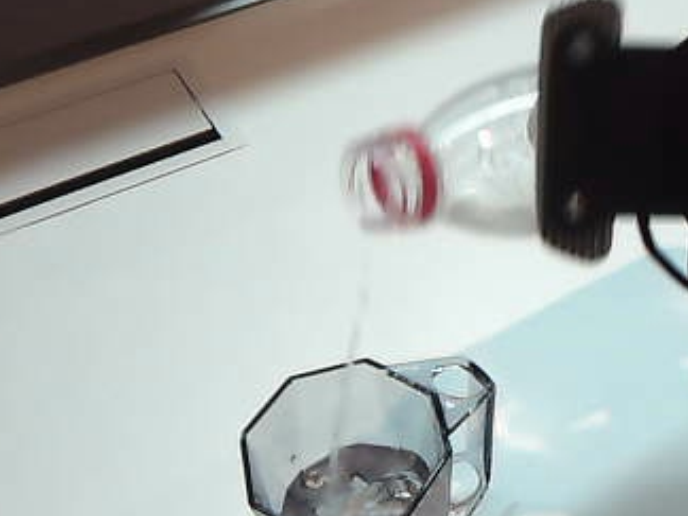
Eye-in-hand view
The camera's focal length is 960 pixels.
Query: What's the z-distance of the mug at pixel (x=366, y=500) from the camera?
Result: I'd estimate 43.9 centimetres.
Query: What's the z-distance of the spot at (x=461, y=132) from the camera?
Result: I'd estimate 30.0 centimetres.
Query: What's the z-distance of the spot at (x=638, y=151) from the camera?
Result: I'd estimate 27.1 centimetres.
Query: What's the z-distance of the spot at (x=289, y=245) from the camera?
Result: I'd estimate 59.6 centimetres.
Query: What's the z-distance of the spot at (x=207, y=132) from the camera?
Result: I'd estimate 68.2 centimetres.
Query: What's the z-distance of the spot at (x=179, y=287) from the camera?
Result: I'd estimate 58.3 centimetres.
